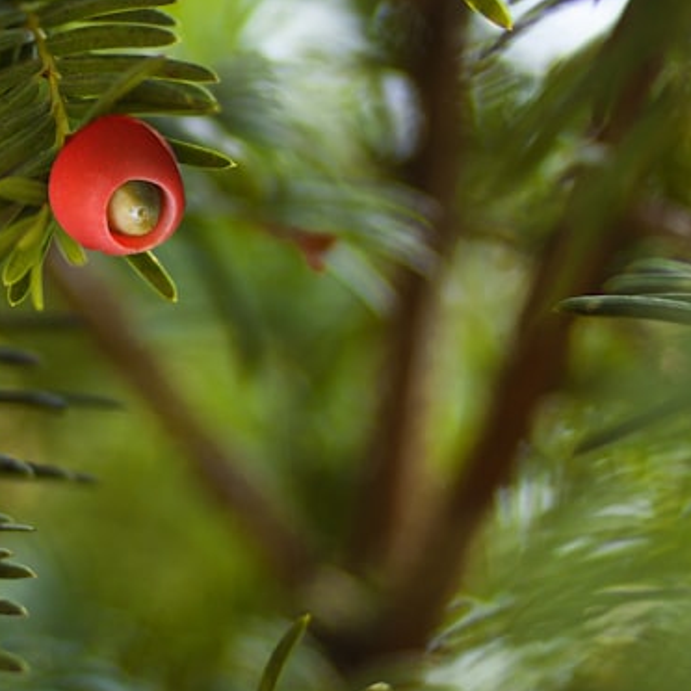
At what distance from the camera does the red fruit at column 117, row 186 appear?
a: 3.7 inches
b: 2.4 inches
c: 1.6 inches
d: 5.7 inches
d
